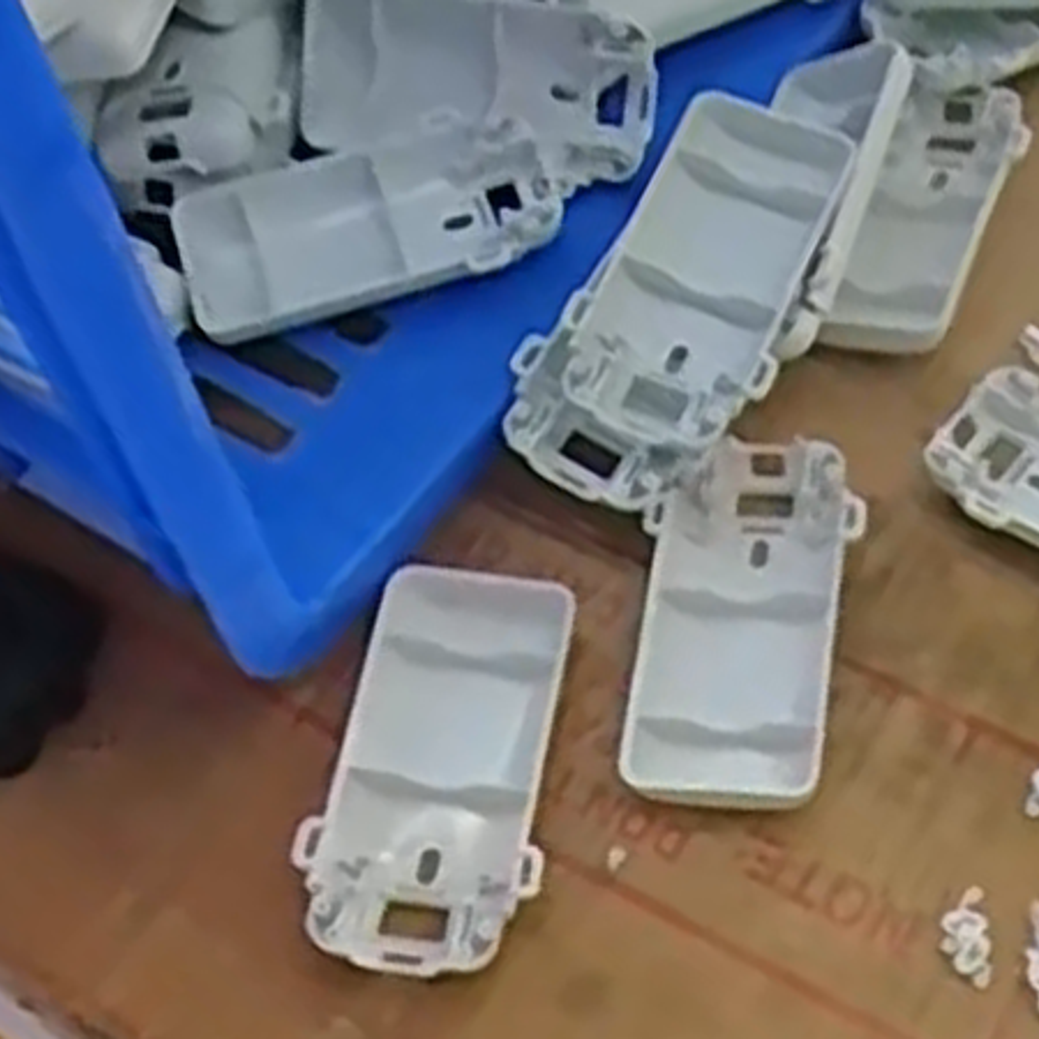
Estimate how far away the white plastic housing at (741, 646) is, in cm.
41.9
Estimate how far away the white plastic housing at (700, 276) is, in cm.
43.7
